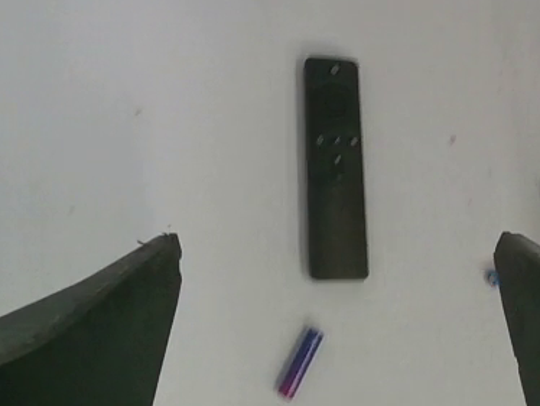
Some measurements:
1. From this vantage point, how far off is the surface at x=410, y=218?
15.1 inches
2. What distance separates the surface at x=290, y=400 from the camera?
13.9 inches
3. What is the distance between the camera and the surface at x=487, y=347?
14.8 inches
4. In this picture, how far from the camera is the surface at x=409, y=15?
16.0 inches
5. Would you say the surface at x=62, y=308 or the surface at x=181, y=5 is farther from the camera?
The surface at x=181, y=5
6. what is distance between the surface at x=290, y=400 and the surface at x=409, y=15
11.1 inches
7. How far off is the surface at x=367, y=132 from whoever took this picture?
15.3 inches
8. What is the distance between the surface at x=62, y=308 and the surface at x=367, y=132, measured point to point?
12.2 inches
